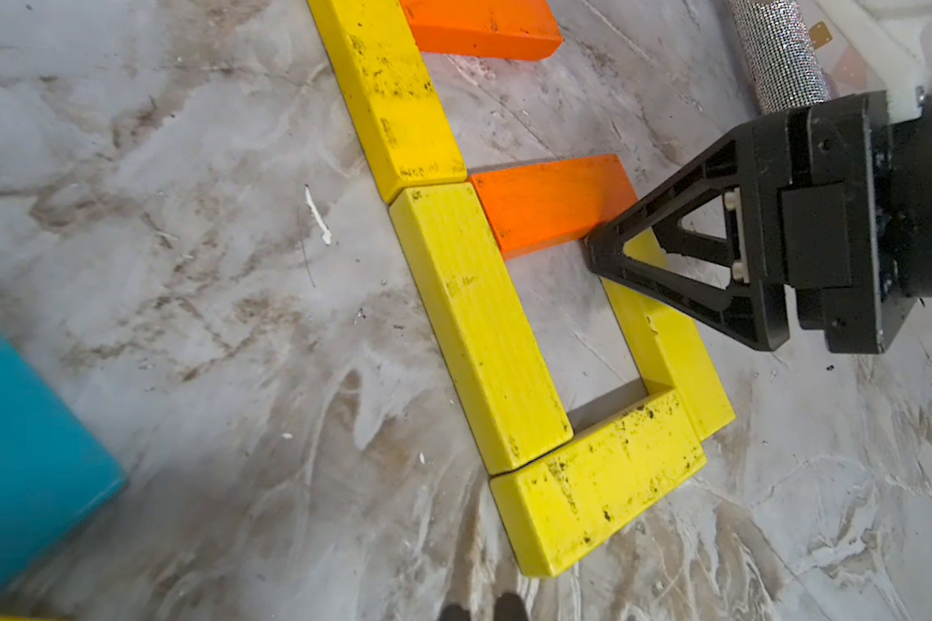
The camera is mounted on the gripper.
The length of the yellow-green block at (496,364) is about 0.087 meters.
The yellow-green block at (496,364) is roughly 0.030 meters across.
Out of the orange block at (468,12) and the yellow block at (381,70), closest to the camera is the yellow block.
